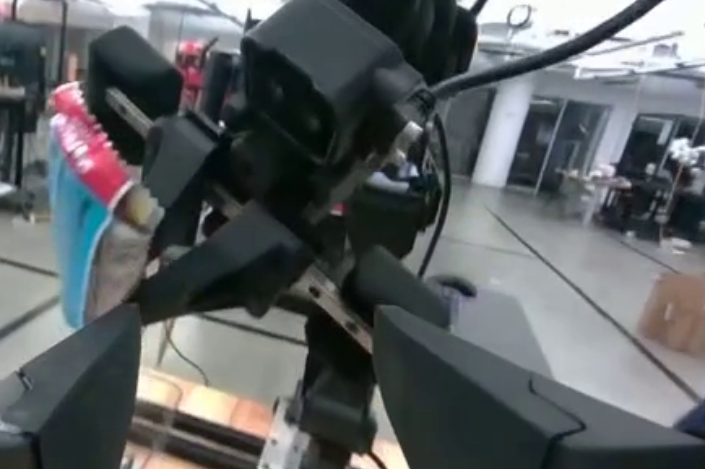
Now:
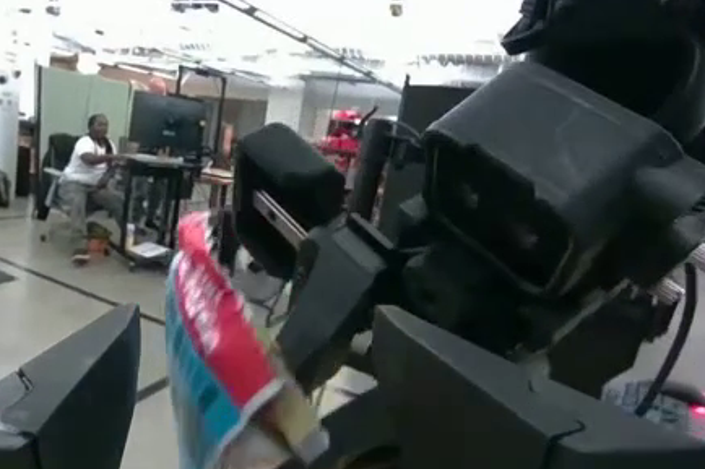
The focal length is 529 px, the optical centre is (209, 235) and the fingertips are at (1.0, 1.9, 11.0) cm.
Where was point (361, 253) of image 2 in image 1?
[197, 137]
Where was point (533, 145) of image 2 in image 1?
[314, 51]
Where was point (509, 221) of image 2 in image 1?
[301, 110]
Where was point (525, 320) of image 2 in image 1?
[313, 184]
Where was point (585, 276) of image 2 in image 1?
[349, 148]
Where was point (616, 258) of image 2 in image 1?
[368, 136]
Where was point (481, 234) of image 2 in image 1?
[283, 120]
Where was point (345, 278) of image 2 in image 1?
[184, 157]
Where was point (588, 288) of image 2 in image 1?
[353, 158]
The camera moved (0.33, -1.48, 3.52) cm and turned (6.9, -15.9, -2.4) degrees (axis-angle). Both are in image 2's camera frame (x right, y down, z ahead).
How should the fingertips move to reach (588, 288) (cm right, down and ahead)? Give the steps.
In image 1: (353, 158)
Lens distortion: too large to triangulate
Depth ~ 14.0 cm
Right of the camera ~ 10.2 cm
Down from the camera ~ 1.4 cm
From the fingertips = (right, down, depth) - fingertips = (10.2, 1.4, 14.0) - (1.0, 1.9, 11.0) = (9.2, -0.5, 3.0) cm
Between the fingers? no
